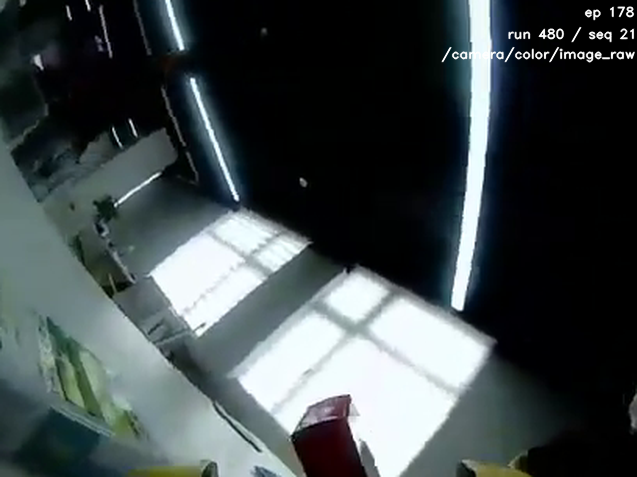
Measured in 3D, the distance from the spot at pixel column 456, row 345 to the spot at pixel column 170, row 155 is 5.8 m.
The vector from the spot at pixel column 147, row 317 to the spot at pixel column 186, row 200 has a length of 3.3 m.
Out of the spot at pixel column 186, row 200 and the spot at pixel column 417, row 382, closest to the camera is the spot at pixel column 417, row 382.
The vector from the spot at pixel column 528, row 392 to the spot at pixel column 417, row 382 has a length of 1.0 m.
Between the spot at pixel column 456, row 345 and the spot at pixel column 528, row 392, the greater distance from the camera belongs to the spot at pixel column 456, row 345.
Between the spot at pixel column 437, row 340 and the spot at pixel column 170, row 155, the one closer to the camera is the spot at pixel column 437, row 340.
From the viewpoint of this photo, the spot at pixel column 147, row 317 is 2.9 m away.
